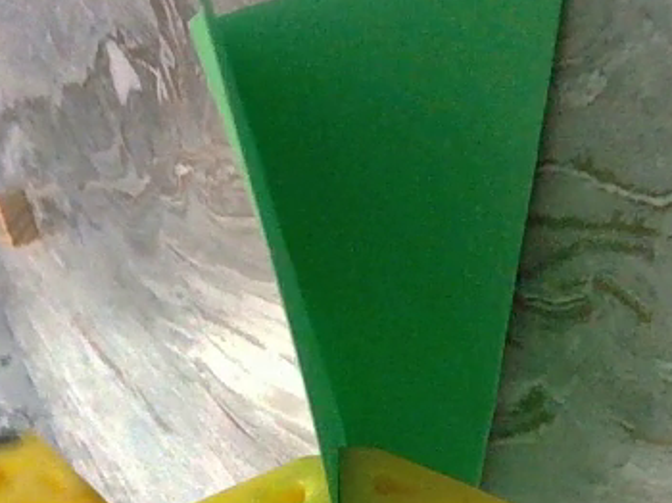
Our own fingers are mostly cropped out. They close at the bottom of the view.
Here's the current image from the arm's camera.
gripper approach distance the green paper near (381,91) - 0.020 m
